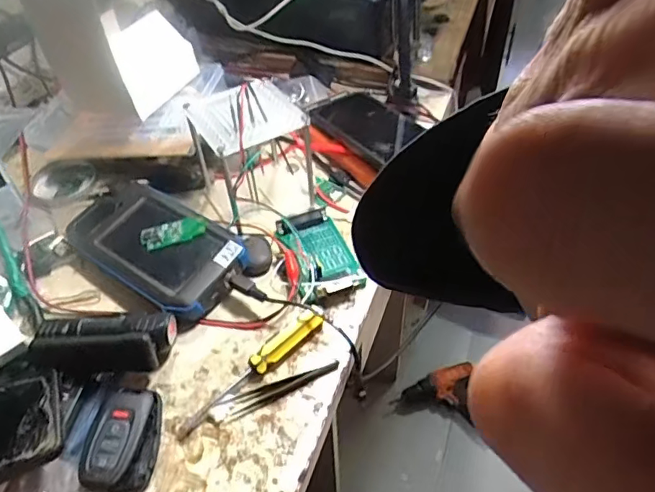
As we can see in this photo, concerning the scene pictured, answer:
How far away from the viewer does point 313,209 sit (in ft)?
1.75

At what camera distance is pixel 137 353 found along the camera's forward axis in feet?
1.31

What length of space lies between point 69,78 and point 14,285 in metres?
0.20

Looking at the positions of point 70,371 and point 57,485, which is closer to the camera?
point 57,485

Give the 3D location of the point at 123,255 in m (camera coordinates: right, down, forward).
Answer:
(-0.187, 0.009, 0.480)

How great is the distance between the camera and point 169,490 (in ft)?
1.18

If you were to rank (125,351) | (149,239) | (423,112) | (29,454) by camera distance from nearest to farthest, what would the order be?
1. (29,454)
2. (125,351)
3. (149,239)
4. (423,112)

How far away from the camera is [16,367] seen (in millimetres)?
413

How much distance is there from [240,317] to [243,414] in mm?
89

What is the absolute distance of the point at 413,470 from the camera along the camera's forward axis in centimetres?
109.1

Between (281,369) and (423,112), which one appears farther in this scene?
(423,112)

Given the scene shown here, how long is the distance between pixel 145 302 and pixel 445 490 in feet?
2.91

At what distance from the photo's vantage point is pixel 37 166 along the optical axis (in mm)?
581

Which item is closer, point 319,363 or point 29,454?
point 29,454

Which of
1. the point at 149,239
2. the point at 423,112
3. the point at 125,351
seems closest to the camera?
the point at 125,351

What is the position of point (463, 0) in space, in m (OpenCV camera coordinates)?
(0.172, -0.310, 0.658)

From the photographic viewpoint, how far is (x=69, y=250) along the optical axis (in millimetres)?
501

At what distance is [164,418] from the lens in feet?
1.30

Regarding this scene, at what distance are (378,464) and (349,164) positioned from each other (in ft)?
2.48

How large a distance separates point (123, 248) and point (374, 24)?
0.46 m

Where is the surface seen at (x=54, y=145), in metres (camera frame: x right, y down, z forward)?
(-0.291, -0.107, 0.557)

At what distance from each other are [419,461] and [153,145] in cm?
87.3

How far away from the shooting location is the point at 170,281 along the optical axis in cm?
46.2
